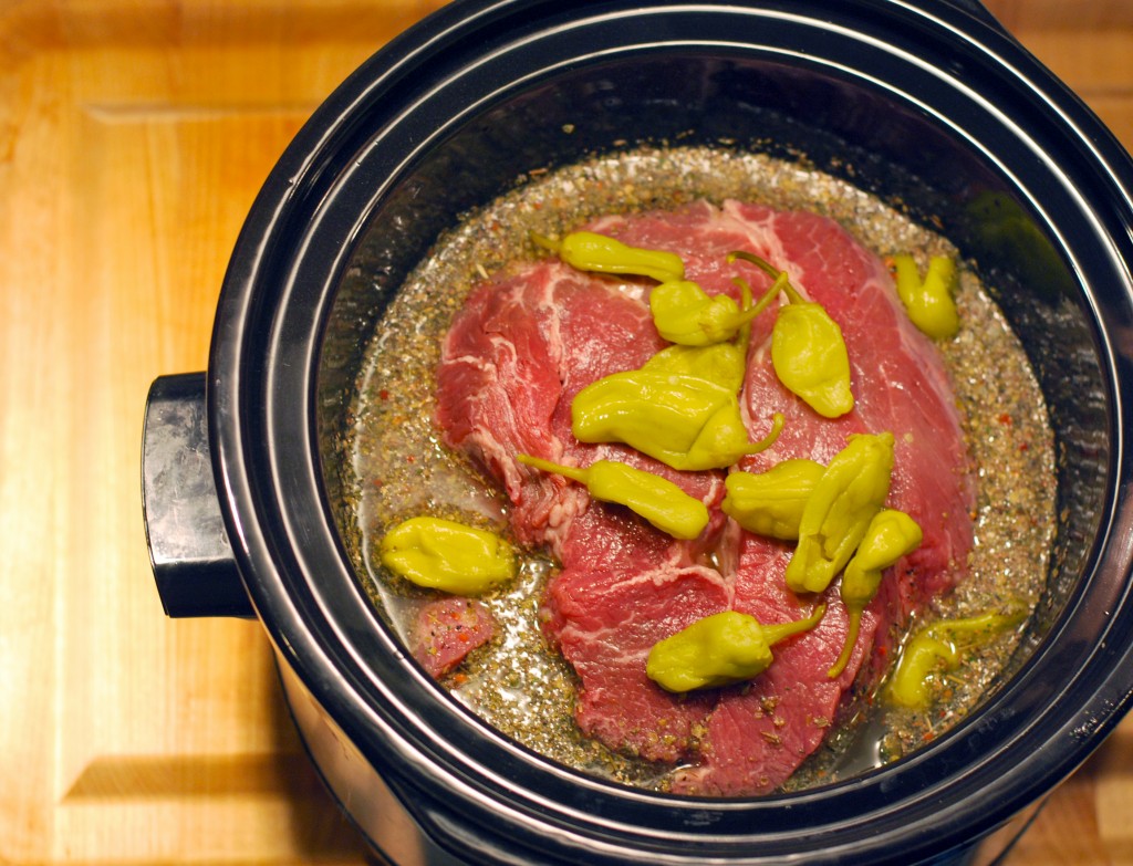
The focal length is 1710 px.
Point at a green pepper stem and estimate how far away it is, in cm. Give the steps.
Pixel: (848, 643)
Edge pixels: (835, 678), (859, 608)
Size in pixels = √((859 - 835)² + (678 - 608)²) = 74 px
True size ≈ 2.3 cm
Depth = focal length · true size / size in pixels = 1710 · 2.3 / 74 = 53.1 cm
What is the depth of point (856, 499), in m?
0.53
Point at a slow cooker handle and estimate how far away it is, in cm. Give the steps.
Pixel: (185, 507)
Edge pixels: (164, 377), (203, 615)
Size in pixels = √((203 - 164)² + (615 - 377)²) = 241 px
True size ≈ 7.3 cm
Depth = focal length · true size / size in pixels = 1710 · 7.3 / 241 = 51.8 cm
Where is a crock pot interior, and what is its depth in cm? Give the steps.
Pixel: (783, 132)
Edge pixels: (409, 165), (1078, 290)
Size in pixels = √((1078 - 409)² + (290 - 165)²) = 681 px
True size ≈ 23.5 cm
Depth = focal length · true size / size in pixels = 1710 · 23.5 / 681 = 59.0 cm
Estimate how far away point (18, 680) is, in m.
0.63
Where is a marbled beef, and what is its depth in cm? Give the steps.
Pixel: (727, 561)
Edge pixels: (642, 217), (772, 786)
Size in pixels = √((772 - 642)² + (786 - 217)²) = 584 px
True size ≈ 19.3 cm
Depth = focal length · true size / size in pixels = 1710 · 19.3 / 584 = 56.5 cm
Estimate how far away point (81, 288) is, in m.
0.67
